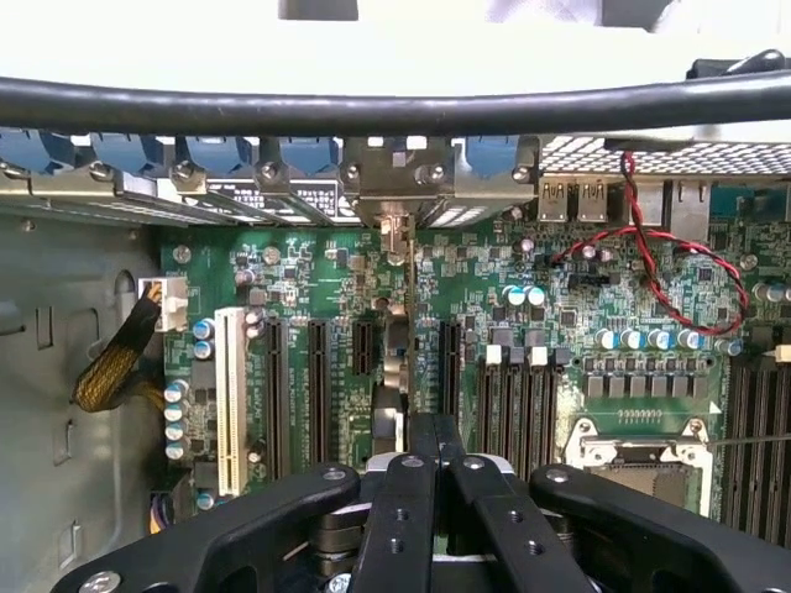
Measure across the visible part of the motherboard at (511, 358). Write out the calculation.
True size ≈ 28.1 cm
Edges: (166, 358), (765, 358)
Size in pixels = 765 − 166 = 599 px
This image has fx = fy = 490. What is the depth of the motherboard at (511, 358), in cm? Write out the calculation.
Distance from the camera = focal length × true size ÷ size in pixels = 490 × 28.1 ÷ 599 = 23.0 cm
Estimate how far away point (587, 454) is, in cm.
23.5
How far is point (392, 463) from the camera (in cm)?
11.2
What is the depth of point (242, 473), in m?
0.227
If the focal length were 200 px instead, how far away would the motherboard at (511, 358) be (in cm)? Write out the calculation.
Distance from the camera = focal length × true size ÷ size in pixels = 200 × 28.1 ÷ 599 = 9.4 cm
